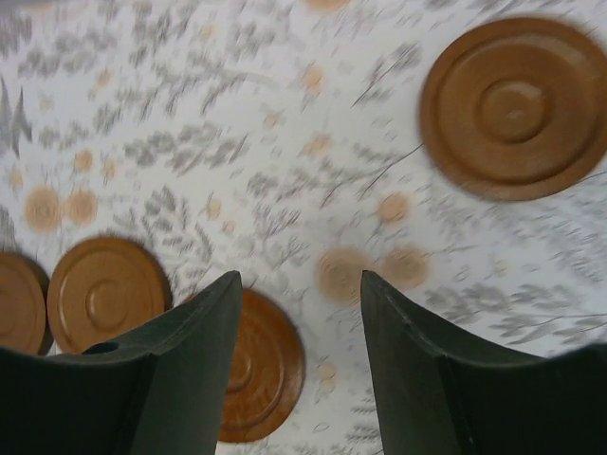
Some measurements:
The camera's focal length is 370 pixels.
Operator: Compare pixel (145,234) with pixel (217,381): which one is closer to the camera?
Robot: pixel (217,381)
Operator: Roughly how far is pixel (132,144) from pixel (134,167) in the actual scene?
Robot: 2cm
Operator: What's the distance from my viewpoint to pixel (237,309)?
Robot: 14cm
Operator: How far into the scene is pixel (134,167), counting from the camera?
Robot: 29cm
Operator: Along the optical axis, what's the offset from pixel (454,132) to pixel (258,100)?
Robot: 4cm
